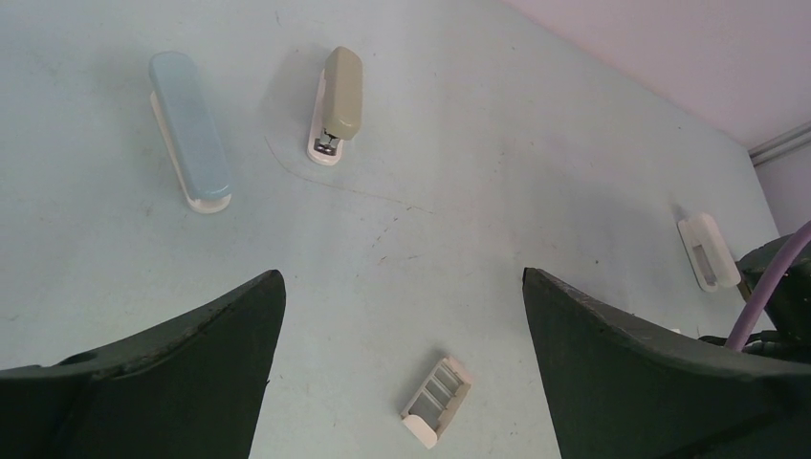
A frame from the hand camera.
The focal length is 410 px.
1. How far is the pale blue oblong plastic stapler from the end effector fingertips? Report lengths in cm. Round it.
22 cm.
